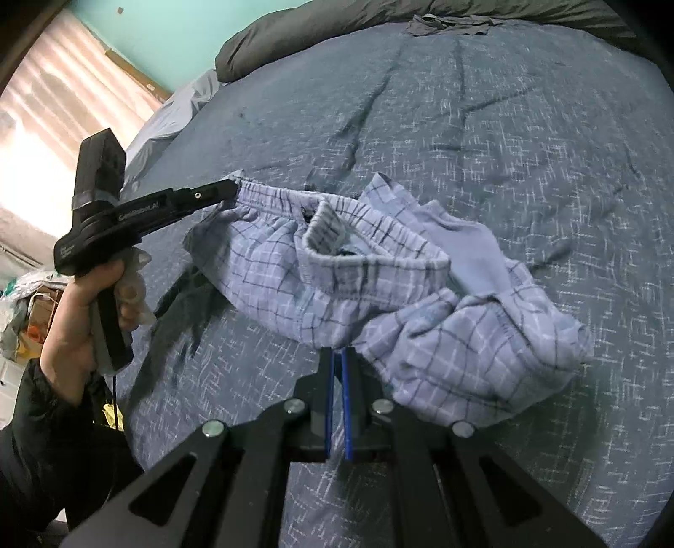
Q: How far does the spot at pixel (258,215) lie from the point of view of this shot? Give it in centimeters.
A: 21 cm.
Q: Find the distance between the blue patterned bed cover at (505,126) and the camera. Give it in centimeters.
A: 16 cm.
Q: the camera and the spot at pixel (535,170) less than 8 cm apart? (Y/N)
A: N.
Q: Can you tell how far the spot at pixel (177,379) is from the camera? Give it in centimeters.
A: 20 cm.
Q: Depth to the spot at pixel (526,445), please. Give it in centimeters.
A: 9 cm.
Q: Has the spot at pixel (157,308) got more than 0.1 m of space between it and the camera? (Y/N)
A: Y.
